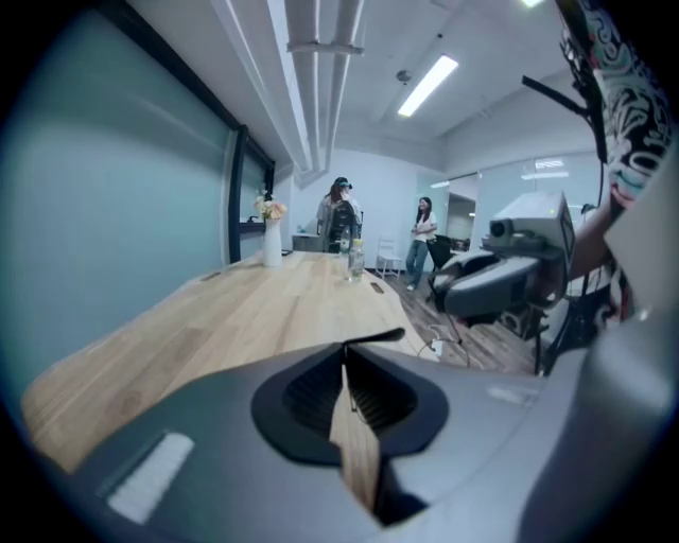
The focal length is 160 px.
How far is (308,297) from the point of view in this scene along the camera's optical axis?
0.494m

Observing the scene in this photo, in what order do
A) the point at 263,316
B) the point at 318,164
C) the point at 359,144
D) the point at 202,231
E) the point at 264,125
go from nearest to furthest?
the point at 263,316, the point at 202,231, the point at 264,125, the point at 318,164, the point at 359,144

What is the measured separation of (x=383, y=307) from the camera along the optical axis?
0.483 metres

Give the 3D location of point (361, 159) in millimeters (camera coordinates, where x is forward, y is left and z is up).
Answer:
(3071, -394, 2327)

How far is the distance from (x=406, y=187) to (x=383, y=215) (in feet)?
2.942

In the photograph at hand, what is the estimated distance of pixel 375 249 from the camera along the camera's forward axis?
3.570m

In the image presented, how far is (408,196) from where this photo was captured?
3.360m

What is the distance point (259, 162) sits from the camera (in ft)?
5.396

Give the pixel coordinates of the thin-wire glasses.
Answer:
(376,338)

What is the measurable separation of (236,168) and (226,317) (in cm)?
134.2

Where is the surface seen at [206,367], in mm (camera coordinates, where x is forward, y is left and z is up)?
(186, 221, -163)

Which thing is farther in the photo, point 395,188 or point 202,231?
point 395,188

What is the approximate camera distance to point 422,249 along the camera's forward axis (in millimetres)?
2624

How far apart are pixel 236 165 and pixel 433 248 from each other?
7.862 feet

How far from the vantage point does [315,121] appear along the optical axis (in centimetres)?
130.4

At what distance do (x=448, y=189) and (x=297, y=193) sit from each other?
3.549 m

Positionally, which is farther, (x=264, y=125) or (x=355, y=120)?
(x=355, y=120)

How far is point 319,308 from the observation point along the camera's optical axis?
0.438 metres
